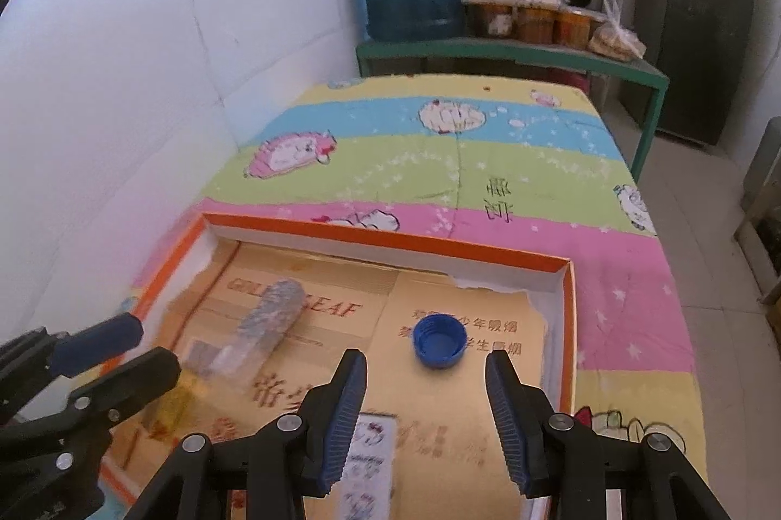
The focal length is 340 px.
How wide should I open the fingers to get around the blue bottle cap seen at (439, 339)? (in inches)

1.2 inches wide.

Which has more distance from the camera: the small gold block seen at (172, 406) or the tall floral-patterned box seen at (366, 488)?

The small gold block is further away.

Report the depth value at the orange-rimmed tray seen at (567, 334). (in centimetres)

About 16.8 centimetres.

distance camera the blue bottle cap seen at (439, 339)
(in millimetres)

The depth is 190 millimetres.

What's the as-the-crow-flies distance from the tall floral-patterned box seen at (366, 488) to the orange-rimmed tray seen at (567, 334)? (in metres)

The distance is about 0.130 metres.

